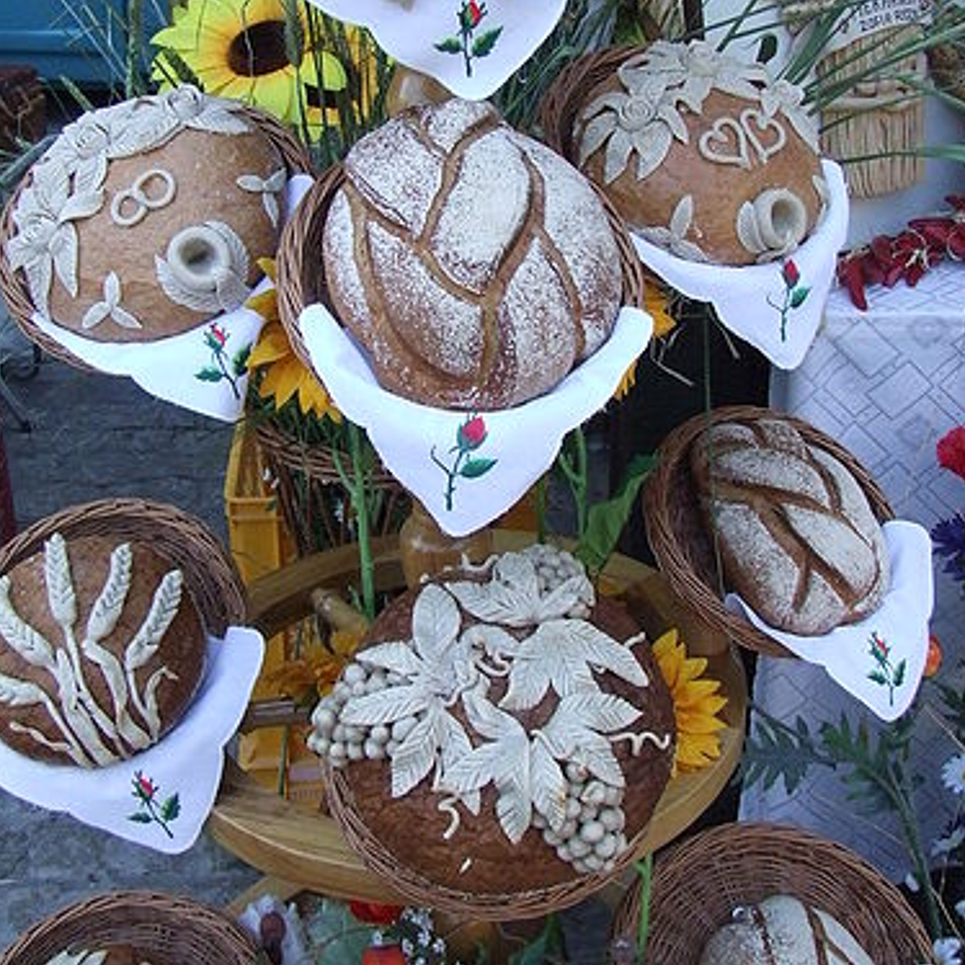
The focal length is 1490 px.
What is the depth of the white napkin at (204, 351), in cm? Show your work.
Edges: (36, 327), (311, 178)
Physical span: about 22.3 cm
Span in the image = sqrt((311 - 36)^2 + (327 - 178)^2) = 313 px
Depth = focal length * physical span / span in the image = 1490 * 22.3 / 313 = 106.2 cm
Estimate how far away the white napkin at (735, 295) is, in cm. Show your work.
Edges: (642, 264), (847, 187)
Physical span: about 16.4 cm
Span in the image = sqrt((847 - 642)^2 + (264 - 187)^2) = 219 px
Depth = focal length * physical span / span in the image = 1490 * 16.4 / 219 = 111.6 cm
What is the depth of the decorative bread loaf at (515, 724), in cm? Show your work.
Edges: (309, 729), (675, 729)
Physical span: about 26.2 cm
Span in the image = 675 - 309 = 366 px
Depth = focal length * physical span / span in the image = 1490 * 26.2 / 366 = 106.7 cm
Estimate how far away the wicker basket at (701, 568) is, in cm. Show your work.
Edges: (716, 410), (787, 655)
Physical span: about 23.5 cm
Span in the image = sqrt((787 - 716)^2 + (655 - 410)^2) = 255 px
Depth = focal length * physical span / span in the image = 1490 * 23.5 / 255 = 137.3 cm
